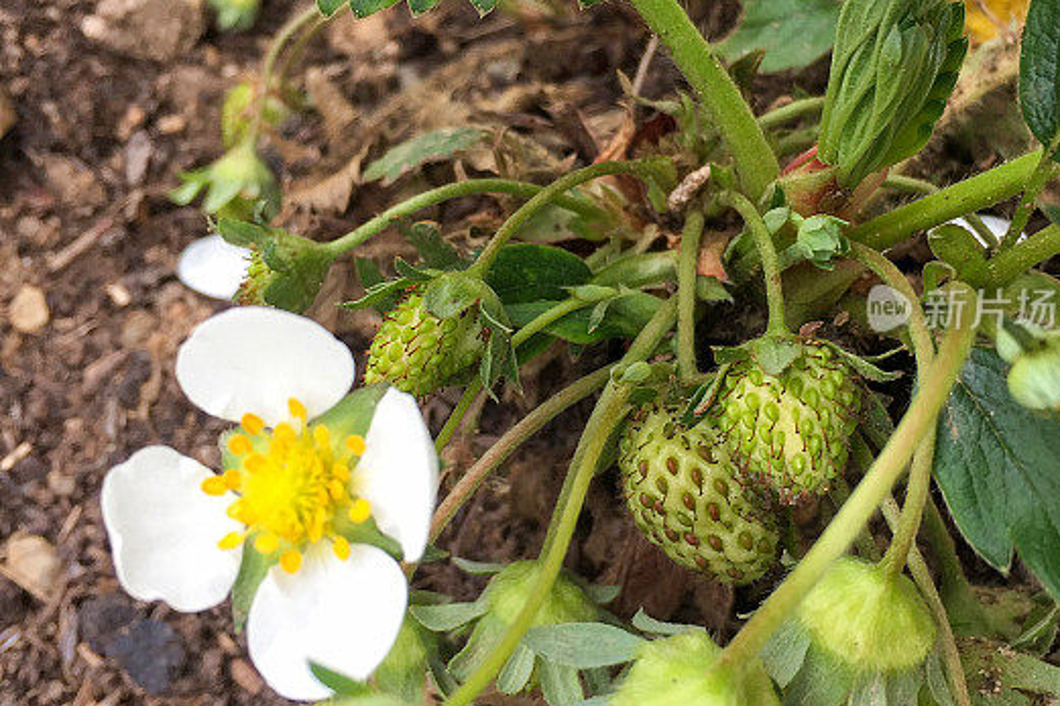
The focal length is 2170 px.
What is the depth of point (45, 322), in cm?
24.5
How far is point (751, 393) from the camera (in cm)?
16.7
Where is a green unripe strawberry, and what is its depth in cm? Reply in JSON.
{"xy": [694, 499], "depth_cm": 17.2}
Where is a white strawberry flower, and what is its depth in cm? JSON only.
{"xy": [281, 499], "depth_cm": 17.1}
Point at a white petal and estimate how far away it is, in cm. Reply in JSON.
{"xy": [263, 365], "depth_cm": 17.5}
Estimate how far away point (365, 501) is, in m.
0.169
